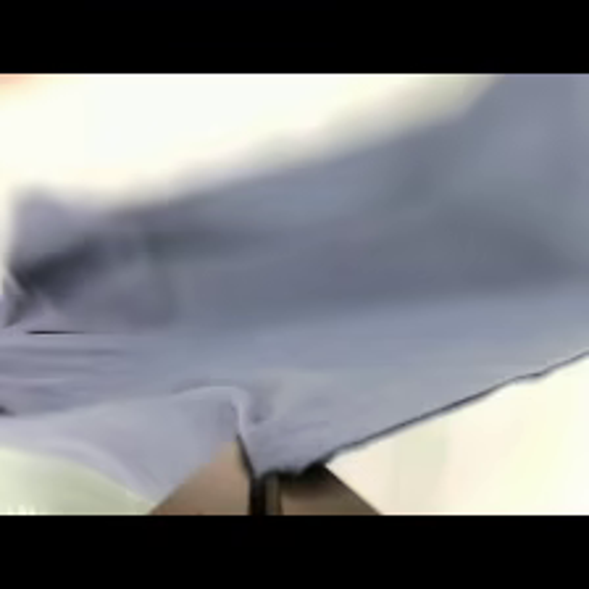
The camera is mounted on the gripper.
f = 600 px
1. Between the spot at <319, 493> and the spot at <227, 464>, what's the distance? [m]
Looks like 0.029 meters.
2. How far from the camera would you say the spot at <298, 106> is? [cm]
The spot at <298, 106> sits about 47.4 centimeters away.
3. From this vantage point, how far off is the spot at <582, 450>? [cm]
Approximately 36.1 centimeters.
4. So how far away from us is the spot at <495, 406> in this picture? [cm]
It's about 39.1 centimeters away.
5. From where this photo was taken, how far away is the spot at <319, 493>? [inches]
It's about 5.6 inches away.
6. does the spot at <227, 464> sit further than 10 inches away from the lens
No.
